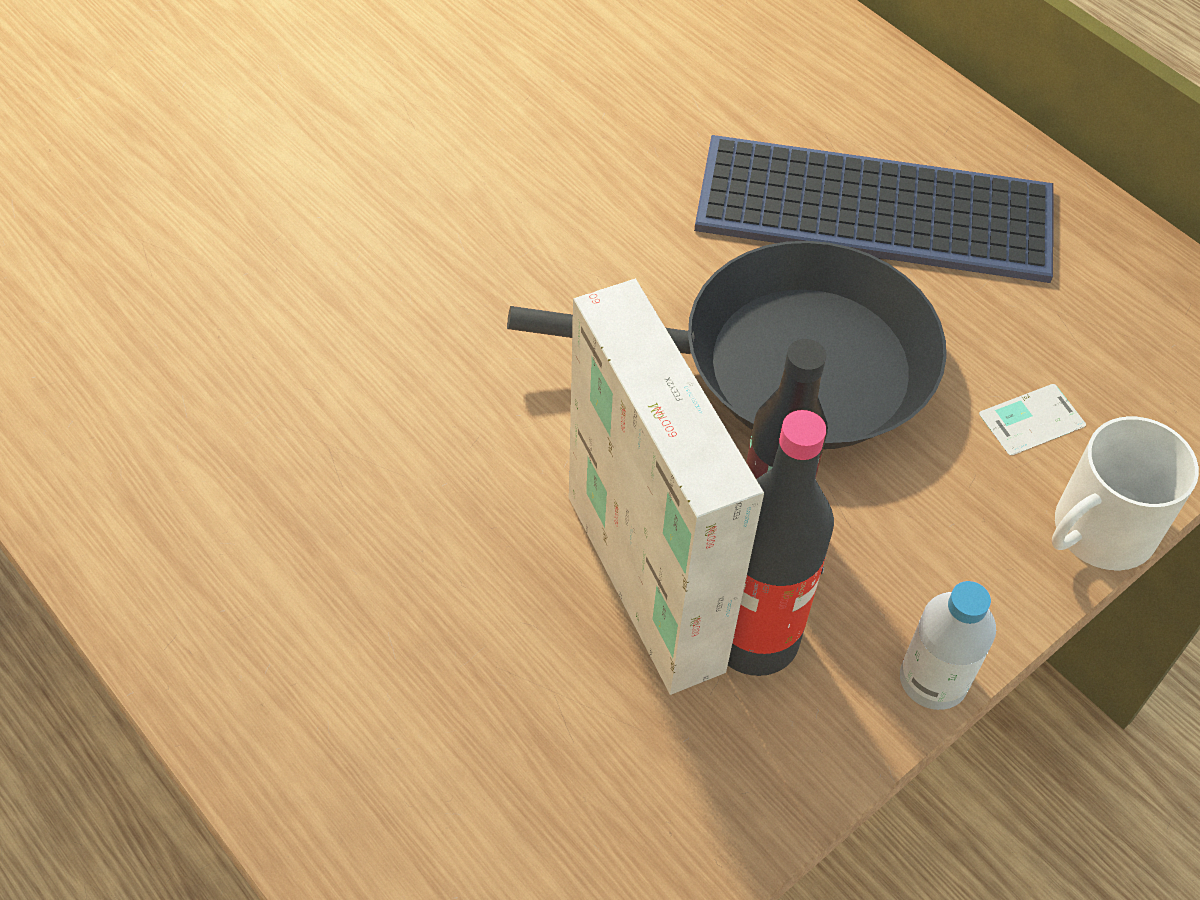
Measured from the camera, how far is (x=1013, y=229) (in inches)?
61.33

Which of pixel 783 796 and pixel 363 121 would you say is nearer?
pixel 783 796

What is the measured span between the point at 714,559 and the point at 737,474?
0.075 m

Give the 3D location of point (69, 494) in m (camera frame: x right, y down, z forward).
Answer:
(-0.468, 0.039, 1.366)

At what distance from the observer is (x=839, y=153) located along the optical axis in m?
1.616

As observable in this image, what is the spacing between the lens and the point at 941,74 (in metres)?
1.711

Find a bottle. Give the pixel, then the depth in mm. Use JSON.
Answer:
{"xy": [784, 552], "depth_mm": 1127}

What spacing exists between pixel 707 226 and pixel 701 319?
0.141 metres

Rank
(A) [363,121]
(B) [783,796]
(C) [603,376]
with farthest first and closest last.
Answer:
(A) [363,121] > (B) [783,796] > (C) [603,376]

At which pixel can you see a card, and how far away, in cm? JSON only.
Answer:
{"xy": [1032, 419], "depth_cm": 144.3}

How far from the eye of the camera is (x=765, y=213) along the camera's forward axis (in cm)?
156.0

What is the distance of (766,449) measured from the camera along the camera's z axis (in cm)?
125.2

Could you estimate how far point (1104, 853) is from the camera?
6.873ft

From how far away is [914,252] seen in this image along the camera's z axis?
5.053ft

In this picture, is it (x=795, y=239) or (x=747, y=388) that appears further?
(x=795, y=239)

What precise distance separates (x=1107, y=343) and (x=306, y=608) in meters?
0.800

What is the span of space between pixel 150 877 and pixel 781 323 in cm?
116.4

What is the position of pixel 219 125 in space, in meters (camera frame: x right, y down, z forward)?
(-0.402, -0.343, 1.633)

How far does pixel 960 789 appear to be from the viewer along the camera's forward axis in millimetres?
2142
